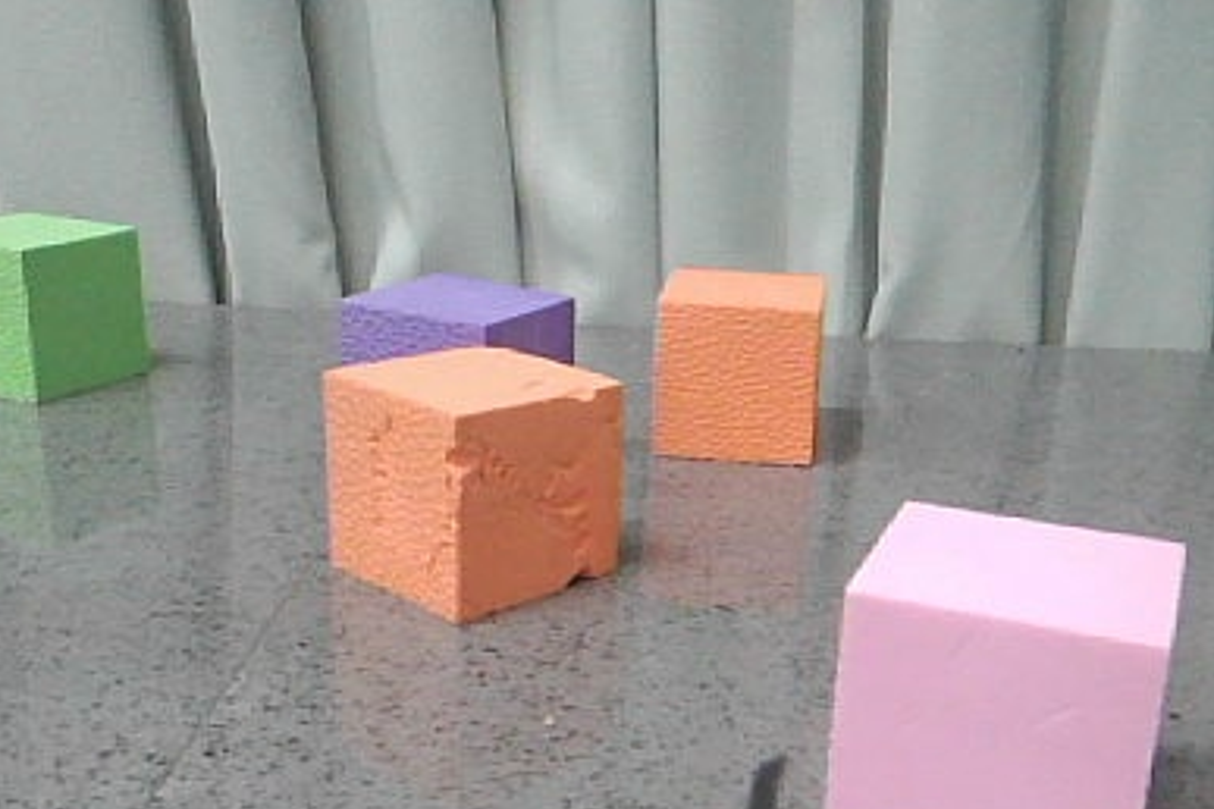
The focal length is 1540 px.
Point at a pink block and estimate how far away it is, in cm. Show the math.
Position in the image: (1002, 700)
Edge pixels: (837, 680), (1159, 731)
Span in the image = √((1159 - 837)² + (731 - 680)²) = 326 px
Physical span ≈ 6.2 cm
Depth = focal length · physical span / span in the image = 1540 · 6.2 / 326 = 29.3 cm
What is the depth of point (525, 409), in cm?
41.9
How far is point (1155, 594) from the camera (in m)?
0.31
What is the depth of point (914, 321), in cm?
77.1
